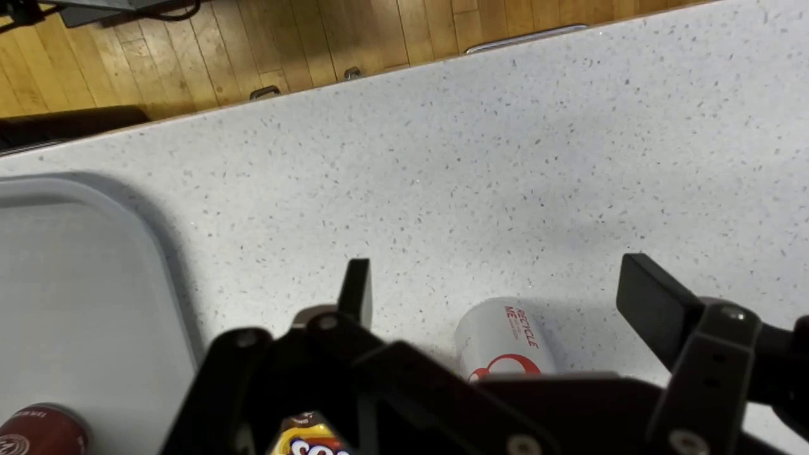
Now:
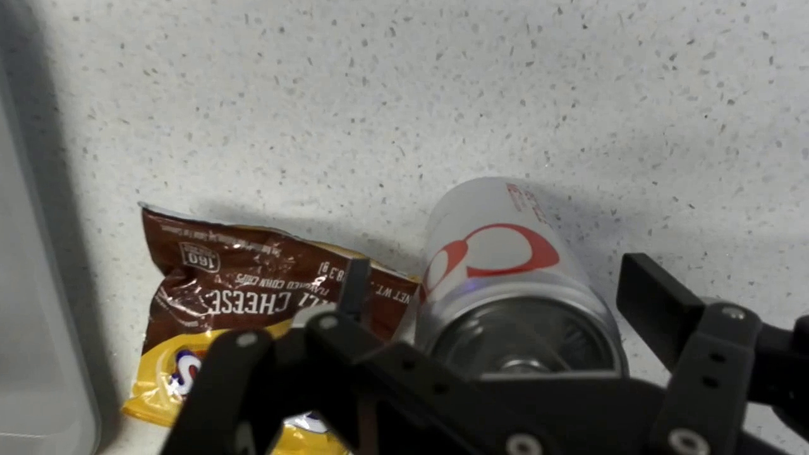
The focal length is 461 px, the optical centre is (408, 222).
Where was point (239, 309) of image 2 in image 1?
hidden
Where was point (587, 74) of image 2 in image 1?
[548, 231]
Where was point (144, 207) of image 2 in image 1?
hidden
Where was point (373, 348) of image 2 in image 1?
on the gripper
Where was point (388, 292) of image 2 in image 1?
hidden
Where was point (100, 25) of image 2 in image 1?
[227, 237]
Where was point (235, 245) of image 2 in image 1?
hidden
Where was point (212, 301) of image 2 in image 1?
hidden
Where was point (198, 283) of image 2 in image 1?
hidden
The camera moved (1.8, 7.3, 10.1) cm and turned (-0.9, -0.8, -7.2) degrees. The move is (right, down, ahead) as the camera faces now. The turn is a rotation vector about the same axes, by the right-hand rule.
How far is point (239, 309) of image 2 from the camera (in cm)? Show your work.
Match in image 1: hidden, so can't triangulate
Estimated depth ≈ 20.7 cm
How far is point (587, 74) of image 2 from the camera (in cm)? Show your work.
Match in image 1: (548, 231)
Lens distortion: small
Corrected for the turn = (548, 231) rotated by (0.9, 0.8, 7.2) degrees = (553, 242)
Parallax in y = 242 - 74 = 168 px
Pixels from centre = 242 - 222 = 20 px
Depth = (focal length * move down - pixels from centre * move ahead) / parallax = (461 * 7.3 - 20 * 10.1) / 168 = (3365.3 - 202) / 168 = 3163.3 / 168 = 18.8 cm
